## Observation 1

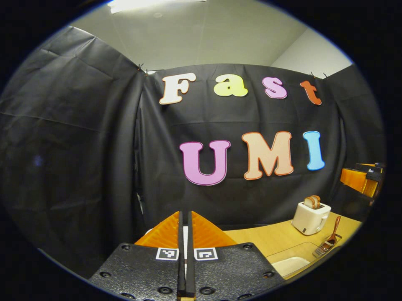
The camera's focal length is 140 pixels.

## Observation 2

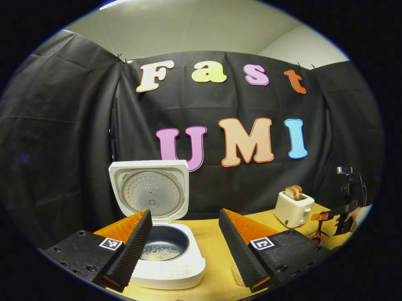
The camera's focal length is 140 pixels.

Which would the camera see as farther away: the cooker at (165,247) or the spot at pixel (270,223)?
the spot at pixel (270,223)
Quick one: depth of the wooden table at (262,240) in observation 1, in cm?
44.5 centimetres
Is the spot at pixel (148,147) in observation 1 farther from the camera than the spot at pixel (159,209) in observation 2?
yes
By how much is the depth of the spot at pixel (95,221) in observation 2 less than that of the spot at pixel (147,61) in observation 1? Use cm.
45.1 centimetres
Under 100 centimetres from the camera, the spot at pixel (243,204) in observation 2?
yes
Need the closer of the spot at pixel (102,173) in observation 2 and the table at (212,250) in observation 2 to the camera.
the table at (212,250) in observation 2
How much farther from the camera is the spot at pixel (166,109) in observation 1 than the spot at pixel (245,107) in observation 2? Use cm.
13.3 centimetres
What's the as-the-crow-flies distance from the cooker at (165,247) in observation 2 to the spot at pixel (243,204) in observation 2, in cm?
55.5 centimetres
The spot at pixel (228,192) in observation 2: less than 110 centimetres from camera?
yes
